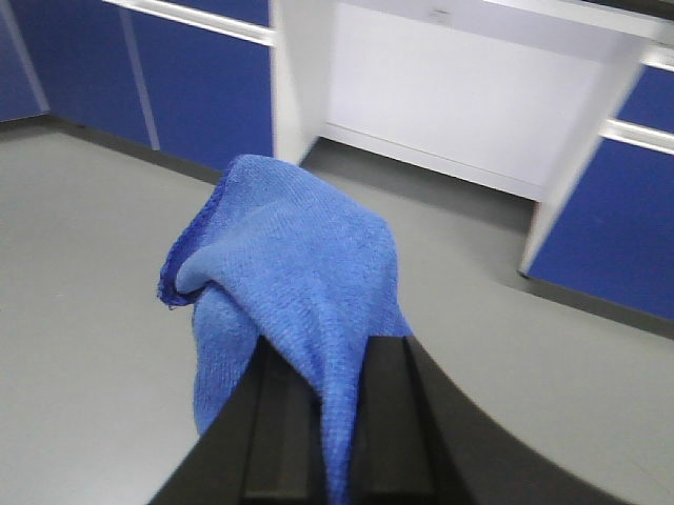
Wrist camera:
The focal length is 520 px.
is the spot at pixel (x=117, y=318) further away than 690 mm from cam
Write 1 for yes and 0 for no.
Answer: 1
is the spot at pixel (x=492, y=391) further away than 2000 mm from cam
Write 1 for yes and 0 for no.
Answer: 0
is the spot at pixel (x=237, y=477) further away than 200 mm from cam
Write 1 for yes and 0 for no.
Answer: 0
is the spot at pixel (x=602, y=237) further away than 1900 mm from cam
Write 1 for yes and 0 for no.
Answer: 0
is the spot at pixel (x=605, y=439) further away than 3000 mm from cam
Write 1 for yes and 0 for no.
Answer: 0
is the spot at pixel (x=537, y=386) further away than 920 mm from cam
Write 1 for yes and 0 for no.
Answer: 1
